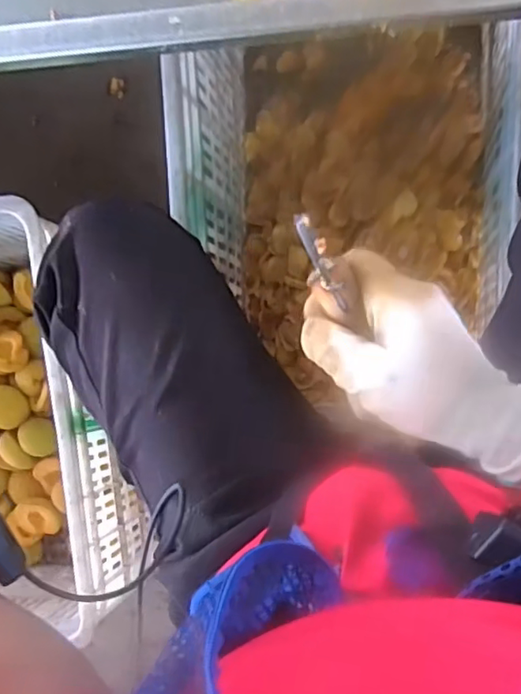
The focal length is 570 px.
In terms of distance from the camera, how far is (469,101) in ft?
2.745

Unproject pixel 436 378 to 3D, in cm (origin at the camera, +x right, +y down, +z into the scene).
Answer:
(9.0, 2.0, 28.3)

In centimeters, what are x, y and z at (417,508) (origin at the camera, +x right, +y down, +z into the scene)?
(10.8, 11.4, 36.7)

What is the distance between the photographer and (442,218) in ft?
2.527

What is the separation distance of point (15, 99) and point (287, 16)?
0.697 metres

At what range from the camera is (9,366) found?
2.985ft

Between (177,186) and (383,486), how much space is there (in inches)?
16.07

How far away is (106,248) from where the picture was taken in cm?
53.7

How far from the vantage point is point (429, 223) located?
79.0 cm

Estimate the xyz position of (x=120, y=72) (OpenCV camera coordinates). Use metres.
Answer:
(-0.197, -0.377, 0.986)

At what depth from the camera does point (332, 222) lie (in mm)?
808

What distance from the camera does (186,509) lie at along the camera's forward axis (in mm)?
500

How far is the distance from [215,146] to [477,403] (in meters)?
0.557

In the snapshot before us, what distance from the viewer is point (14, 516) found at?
0.932 metres

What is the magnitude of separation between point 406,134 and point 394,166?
4.8 cm

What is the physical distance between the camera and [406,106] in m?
0.847
